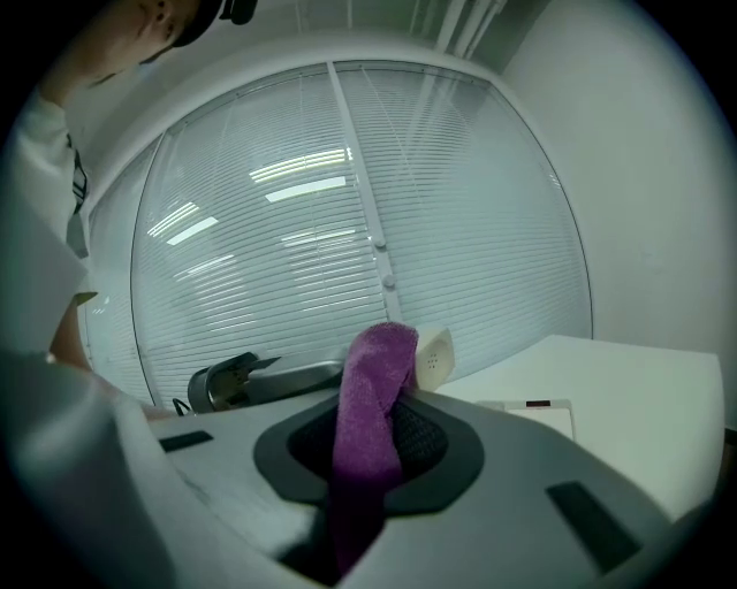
What distance is the purple cloth @ (371, 397) from the camera at in mm? Answer in JSON.
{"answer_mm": 76}
What distance is the surface at (449, 266) from the camera at in mm? Answer in JSON.
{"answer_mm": 516}
What distance is the surface at (320, 182) from the camera at in mm? Answer in JSON.
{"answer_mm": 488}
What distance is the surface at (242, 375) from the camera at in mm? Answer in JSON.
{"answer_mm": 122}
What distance is the surface at (257, 270) from the camera at in mm? Answer in JSON.
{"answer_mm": 465}
